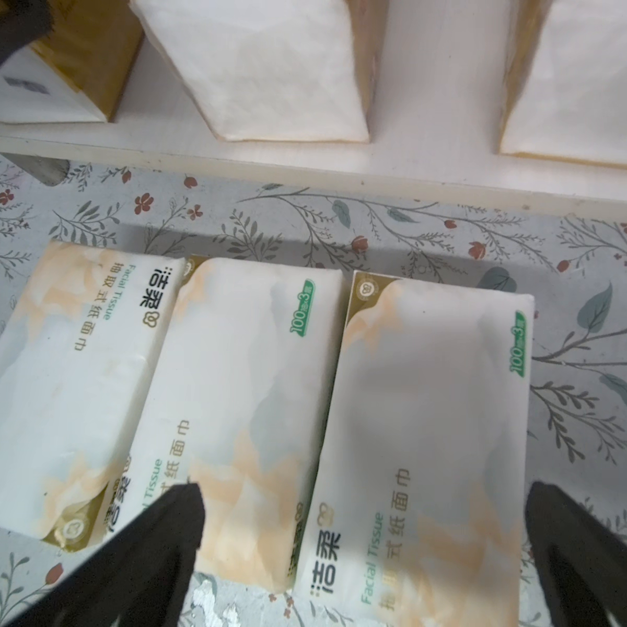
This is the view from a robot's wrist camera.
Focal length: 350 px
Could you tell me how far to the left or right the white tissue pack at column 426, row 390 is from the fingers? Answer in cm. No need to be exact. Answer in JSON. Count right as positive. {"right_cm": 3}
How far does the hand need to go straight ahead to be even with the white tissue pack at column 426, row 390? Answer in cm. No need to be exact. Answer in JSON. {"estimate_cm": 6}
